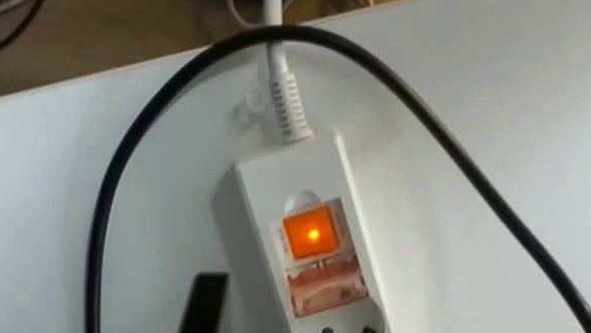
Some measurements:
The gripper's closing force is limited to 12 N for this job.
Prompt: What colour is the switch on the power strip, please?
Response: Orange

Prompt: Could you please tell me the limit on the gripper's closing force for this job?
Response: 12 N

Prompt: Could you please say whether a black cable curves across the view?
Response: Yes, a black cable curves across the view.

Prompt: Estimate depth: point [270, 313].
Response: Approximately 36.7 cm

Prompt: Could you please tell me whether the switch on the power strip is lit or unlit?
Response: The switch on the power strip is lit.

